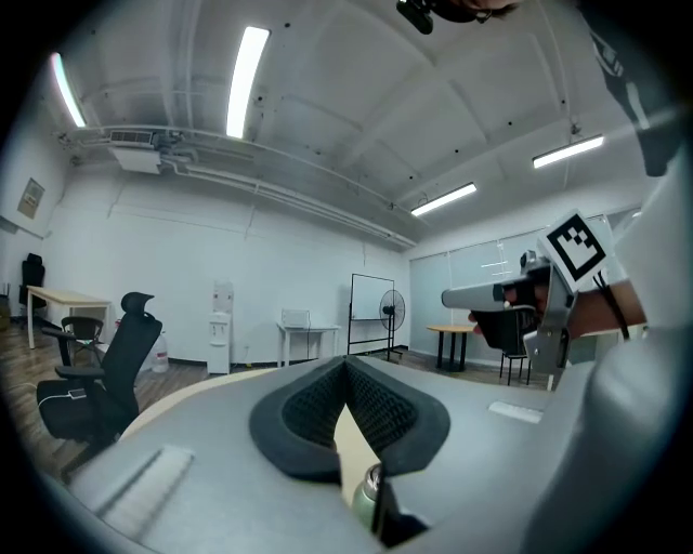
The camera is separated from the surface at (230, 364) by 1.910 metres.
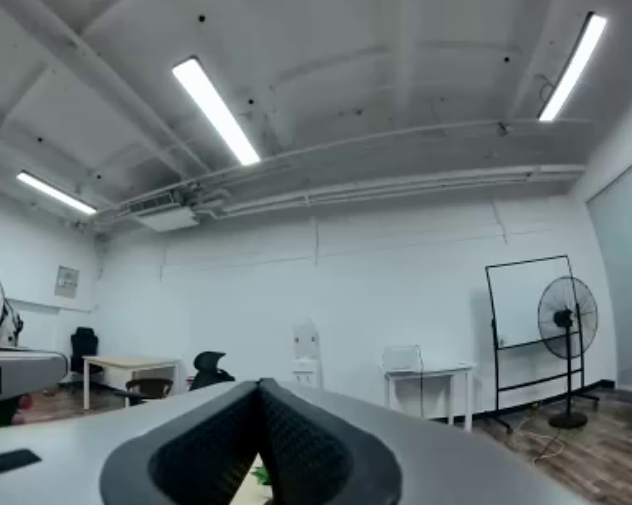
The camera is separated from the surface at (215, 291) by 3.184 metres.
